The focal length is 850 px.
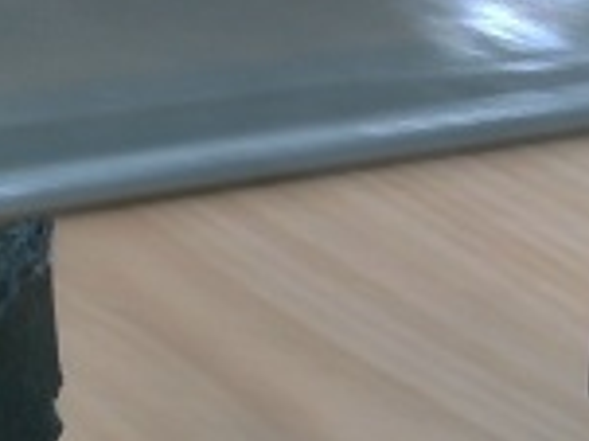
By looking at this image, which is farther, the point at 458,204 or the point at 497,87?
the point at 497,87

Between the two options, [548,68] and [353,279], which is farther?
[548,68]

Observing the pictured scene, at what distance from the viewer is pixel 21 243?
9.0cm

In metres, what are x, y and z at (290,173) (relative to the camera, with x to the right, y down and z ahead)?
(-0.001, -0.011, 0.194)

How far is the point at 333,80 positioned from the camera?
219 millimetres

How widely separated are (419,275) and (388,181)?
0.028m

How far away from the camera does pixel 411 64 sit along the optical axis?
22.5cm

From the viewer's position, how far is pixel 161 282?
169 mm

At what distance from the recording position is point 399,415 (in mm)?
151

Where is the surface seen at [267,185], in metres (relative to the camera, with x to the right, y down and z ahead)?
(-0.006, -0.008, 0.191)

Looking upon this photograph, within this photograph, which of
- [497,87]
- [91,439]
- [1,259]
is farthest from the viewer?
[497,87]

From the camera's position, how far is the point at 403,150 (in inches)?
7.90

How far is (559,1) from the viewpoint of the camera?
0.249m

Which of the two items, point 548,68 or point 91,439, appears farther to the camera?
point 548,68

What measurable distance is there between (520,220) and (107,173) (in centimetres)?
9.2

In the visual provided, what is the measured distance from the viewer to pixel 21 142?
0.198 meters

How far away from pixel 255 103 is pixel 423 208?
5.2cm

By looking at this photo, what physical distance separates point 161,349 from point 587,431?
0.077 metres

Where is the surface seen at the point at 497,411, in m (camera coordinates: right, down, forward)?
(0.036, 0.034, 0.152)

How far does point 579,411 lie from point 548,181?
0.201 ft

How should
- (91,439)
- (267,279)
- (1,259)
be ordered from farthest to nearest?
(267,279) → (91,439) → (1,259)

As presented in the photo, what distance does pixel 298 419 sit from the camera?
0.488 feet

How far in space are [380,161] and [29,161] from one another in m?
0.081
